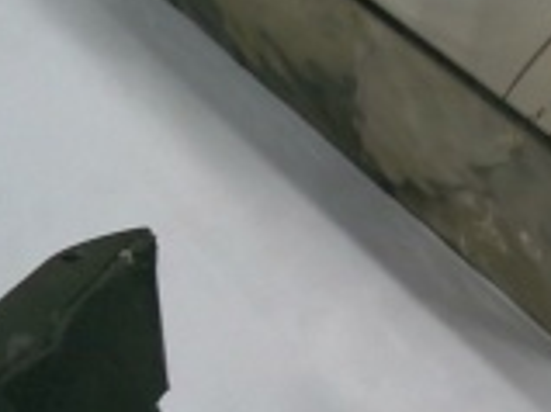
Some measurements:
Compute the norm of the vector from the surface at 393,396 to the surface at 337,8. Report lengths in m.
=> I get 0.105 metres.
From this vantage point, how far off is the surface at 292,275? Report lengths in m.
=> The surface at 292,275 sits about 0.229 metres away.
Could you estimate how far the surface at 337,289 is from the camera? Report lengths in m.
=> The depth is 0.225 metres.
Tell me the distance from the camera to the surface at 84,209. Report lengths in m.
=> Its depth is about 0.251 metres.
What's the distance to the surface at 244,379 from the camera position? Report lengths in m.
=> The surface at 244,379 sits about 0.214 metres away.
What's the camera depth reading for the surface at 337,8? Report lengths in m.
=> 0.190 metres, roughly.
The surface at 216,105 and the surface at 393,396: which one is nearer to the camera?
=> The surface at 393,396 is closer to the camera.
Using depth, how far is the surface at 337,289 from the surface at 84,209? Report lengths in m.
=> Roughly 0.085 metres.
